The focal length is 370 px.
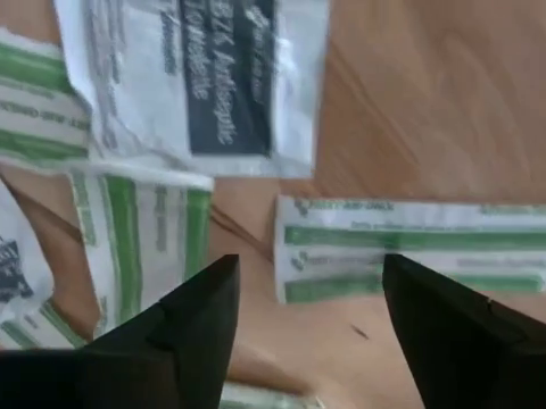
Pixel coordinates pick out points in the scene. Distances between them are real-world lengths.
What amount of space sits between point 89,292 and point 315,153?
0.09m

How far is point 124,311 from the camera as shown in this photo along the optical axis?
13.0 centimetres

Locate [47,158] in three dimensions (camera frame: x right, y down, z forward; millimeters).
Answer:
(-59, -12, 97)

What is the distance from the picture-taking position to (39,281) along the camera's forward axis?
122mm

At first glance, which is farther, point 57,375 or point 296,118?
point 296,118

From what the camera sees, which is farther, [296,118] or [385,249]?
[385,249]

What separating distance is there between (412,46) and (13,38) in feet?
0.29

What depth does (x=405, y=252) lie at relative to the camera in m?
0.12

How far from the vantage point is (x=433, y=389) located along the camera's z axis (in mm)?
78

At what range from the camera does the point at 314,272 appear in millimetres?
119

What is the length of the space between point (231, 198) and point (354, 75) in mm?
46

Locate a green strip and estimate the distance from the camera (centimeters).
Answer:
(429, 243), 11.3 centimeters

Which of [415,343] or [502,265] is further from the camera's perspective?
[502,265]

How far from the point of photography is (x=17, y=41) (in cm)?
8.1

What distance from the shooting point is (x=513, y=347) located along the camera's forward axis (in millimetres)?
55

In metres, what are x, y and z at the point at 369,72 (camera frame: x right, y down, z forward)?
(0.022, -0.031, 0.084)

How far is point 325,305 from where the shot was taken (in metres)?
0.13

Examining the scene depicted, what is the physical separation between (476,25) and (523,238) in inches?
2.67
